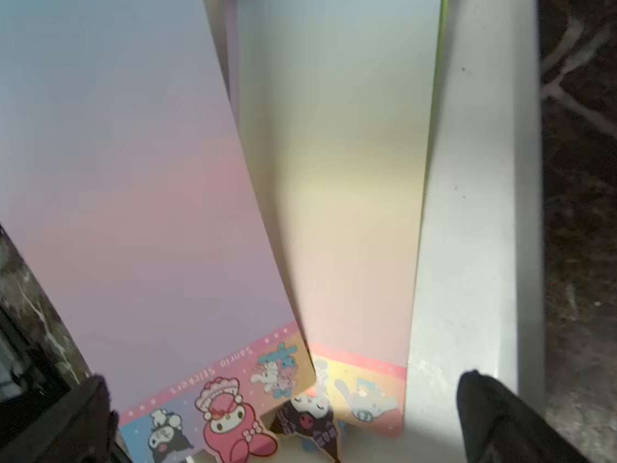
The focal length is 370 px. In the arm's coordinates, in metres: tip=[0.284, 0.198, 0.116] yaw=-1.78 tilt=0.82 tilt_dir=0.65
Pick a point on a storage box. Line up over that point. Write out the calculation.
Storage box: at (482, 126)
Where the gripper would land: (425, 300)
Offset right in the image ≈ 0.025 m
Offset up in the image ≈ 0.074 m
Image right, in the arm's axes = (cos(yaw), sin(yaw)) = (cos(-1.78), sin(-1.78)) = (-0.208, -0.978)
Image up, in the arm's axes = (-sin(yaw), cos(yaw)) = (0.978, -0.208)
Move = offset right × image right + offset up × image up = 0.025 × (-0.208, -0.978) + 0.074 × (0.978, -0.208) = (0.067, -0.040) m
Goal = tip + move = (0.284, 0.198) + (0.067, -0.040) = (0.351, 0.158) m
Distance to move = √(0.067² + (-0.040)²) = 0.078 m
Lined up already (within 0.02 m)? 0.078 ≥ 0.02, so no
